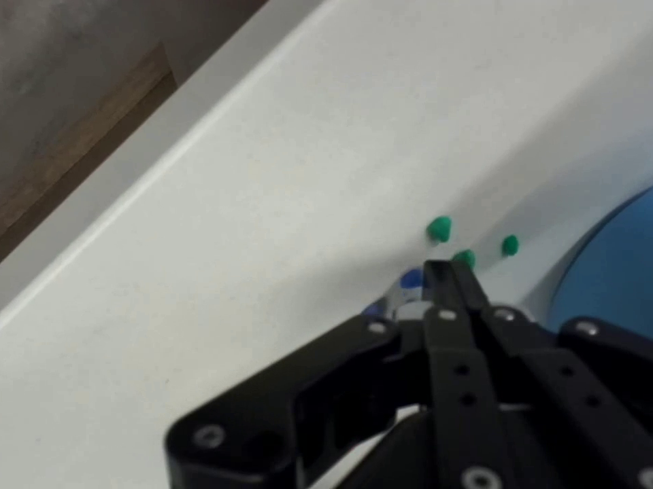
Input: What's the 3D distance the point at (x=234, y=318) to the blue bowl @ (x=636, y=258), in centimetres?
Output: 13.1 centimetres
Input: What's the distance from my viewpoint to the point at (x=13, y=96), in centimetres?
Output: 85.6 centimetres
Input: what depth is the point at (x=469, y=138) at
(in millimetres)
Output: 153 millimetres
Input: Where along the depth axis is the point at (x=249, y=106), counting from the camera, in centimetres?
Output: 12.8 centimetres
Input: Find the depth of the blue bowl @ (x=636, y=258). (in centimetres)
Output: 15.7 centimetres
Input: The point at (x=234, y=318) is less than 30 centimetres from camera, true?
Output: Yep
